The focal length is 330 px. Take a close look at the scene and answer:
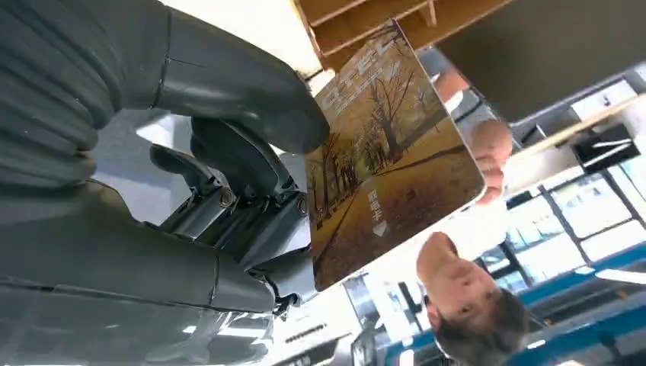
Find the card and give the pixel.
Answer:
(389, 152)

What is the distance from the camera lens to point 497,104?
299 mm

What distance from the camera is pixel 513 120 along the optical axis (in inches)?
11.35

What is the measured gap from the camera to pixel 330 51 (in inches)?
10.96
